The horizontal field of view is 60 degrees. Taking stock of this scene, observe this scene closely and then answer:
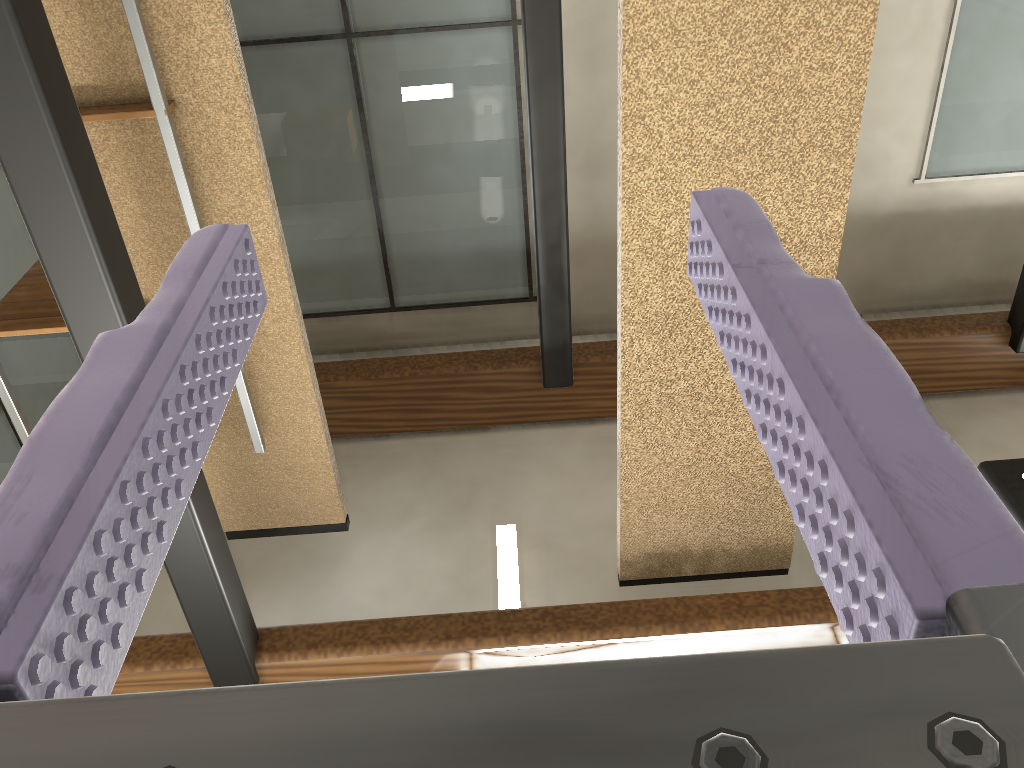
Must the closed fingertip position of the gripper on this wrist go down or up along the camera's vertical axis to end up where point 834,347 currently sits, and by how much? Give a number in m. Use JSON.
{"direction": "down", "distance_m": 0.021}

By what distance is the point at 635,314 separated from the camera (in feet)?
10.212

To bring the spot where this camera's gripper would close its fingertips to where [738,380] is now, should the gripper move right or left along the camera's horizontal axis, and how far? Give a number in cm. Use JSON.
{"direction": "right", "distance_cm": 4.2}

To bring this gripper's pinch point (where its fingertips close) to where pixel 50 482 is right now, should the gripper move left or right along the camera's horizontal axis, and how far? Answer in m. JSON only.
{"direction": "left", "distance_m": 0.046}

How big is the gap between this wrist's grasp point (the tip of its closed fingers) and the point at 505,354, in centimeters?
506.3

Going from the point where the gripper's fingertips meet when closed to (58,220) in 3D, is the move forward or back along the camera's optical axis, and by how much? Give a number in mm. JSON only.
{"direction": "forward", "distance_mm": 2209}

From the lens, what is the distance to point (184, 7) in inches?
106.58

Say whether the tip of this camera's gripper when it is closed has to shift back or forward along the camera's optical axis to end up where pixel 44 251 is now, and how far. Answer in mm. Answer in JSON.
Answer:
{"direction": "forward", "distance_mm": 2258}

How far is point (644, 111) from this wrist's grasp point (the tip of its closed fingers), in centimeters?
270.1

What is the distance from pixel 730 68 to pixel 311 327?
4.071m

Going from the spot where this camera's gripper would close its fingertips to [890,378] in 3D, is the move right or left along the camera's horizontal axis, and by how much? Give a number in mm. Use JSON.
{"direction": "right", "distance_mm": 53}

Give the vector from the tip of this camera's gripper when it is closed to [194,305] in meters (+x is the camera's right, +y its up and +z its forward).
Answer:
(-0.042, -0.014, -0.030)

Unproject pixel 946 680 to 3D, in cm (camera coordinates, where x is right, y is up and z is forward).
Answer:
(3.0, -2.0, 6.0)

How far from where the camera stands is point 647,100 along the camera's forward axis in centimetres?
268.9

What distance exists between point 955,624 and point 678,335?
3148 millimetres

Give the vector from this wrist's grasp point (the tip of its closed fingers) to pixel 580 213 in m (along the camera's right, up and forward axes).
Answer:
(0.453, 1.083, 5.543)

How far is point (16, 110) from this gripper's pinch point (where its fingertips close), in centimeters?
247.8

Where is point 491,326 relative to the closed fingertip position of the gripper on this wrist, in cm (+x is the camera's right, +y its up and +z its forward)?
(-13.7, 37.8, 599.6)

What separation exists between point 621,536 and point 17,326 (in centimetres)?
248.7

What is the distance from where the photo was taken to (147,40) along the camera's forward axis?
2.676 m
